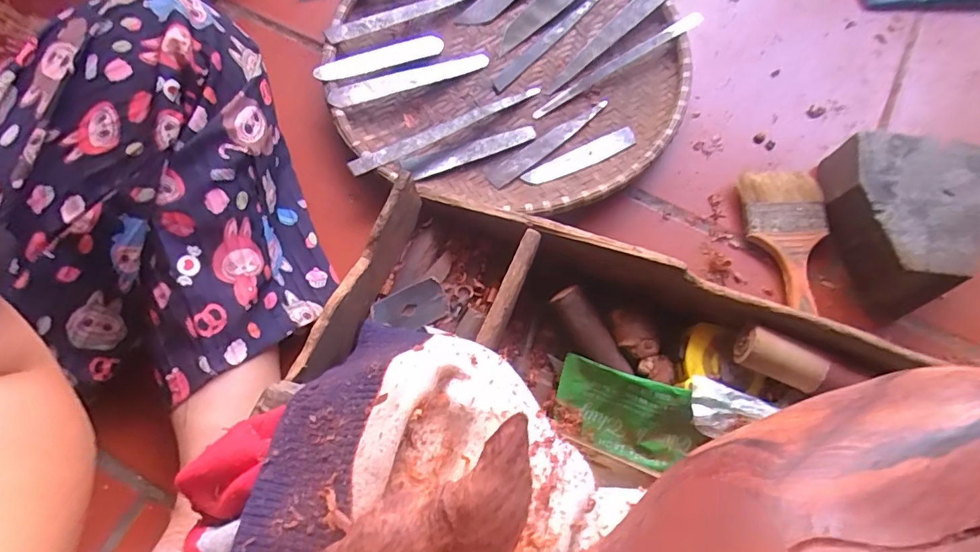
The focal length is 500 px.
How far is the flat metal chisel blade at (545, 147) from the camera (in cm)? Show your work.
Edge pixels: (486, 176), (607, 104)
Real size ≈ 13.3 cm
Size in pixels = √((607 − 486)² + (176 − 104)²) = 141 px
Depth = focal length × real size / size in pixels = 500 × 13.3 / 141 = 47.2 cm
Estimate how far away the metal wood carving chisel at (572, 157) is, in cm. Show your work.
Edge pixels: (525, 183), (633, 133)
Real size ≈ 11.3 cm
Size in pixels = √((633 − 525)² + (183 − 133)²) = 119 px
Depth = focal length × real size / size in pixels = 500 × 11.3 / 119 = 47.5 cm
